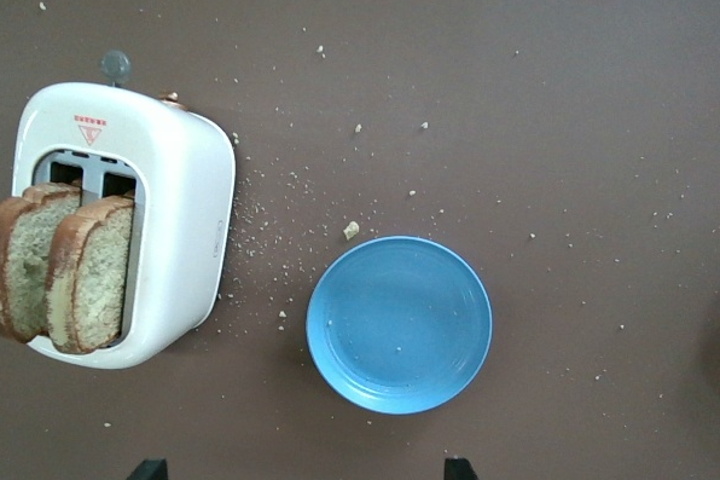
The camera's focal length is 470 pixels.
[request] If the camera had to face the toaster squarely, which way would it rotate, left or right?
[reply] Left
[request] Is a left pan the correct fix for the toaster being off-centre?
[reply] Yes
[request] If you had to point to where the toast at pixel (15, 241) is, would you point left or right of centre?
[reply] Left
[request] Sweeping a ruler's edge top-to-bottom across the picture, which object does it meet first, the toast or the toaster?
[reply] The toaster
[request] If y counts upward from the bottom of the image, does min(y of the toast, y of the toaster) equal the y of the toast?
[reply] Yes
[request] As the wrist camera sees it, which direction, right or left, brings the gripper toward contact with the toast?
[reply] Left
